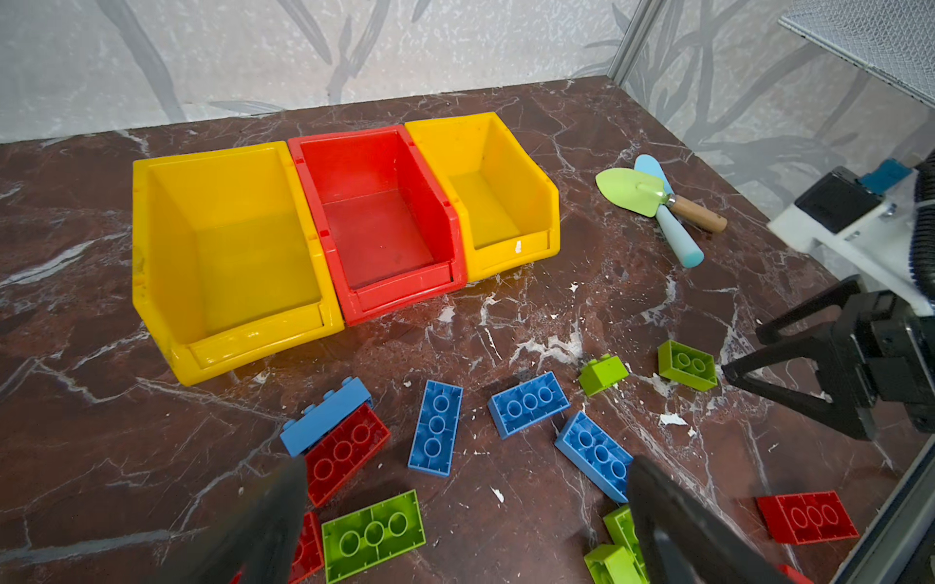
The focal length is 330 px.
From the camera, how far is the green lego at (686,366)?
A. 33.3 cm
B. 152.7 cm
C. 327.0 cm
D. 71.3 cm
A.
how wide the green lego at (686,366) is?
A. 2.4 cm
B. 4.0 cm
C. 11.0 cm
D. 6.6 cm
B.
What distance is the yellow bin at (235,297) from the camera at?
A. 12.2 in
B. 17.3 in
A.
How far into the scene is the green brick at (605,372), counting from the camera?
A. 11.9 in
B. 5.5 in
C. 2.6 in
A.
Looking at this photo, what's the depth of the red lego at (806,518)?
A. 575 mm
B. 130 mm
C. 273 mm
C.
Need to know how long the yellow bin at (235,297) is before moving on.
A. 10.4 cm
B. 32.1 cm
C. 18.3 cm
C.
